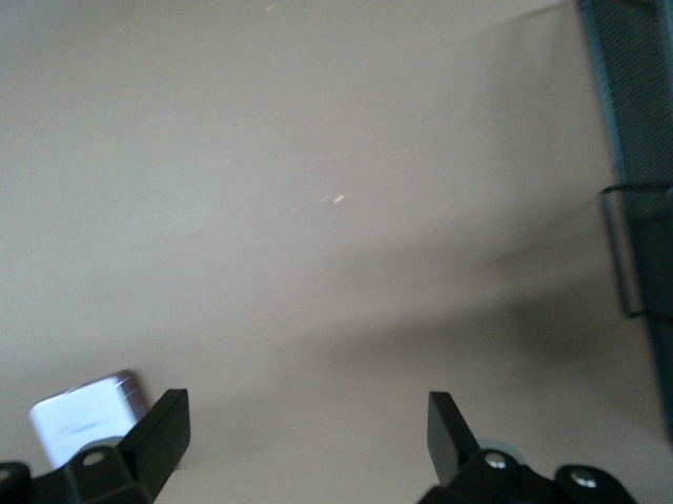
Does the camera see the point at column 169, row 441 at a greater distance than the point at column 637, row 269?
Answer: no
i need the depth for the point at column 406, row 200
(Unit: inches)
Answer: 11.2 in
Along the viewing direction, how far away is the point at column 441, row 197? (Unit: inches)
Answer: 11.1 in
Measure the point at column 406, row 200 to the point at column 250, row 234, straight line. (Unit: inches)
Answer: 4.4 in
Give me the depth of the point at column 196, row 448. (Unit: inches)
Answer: 12.2 in
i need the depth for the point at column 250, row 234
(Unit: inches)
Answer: 11.5 in
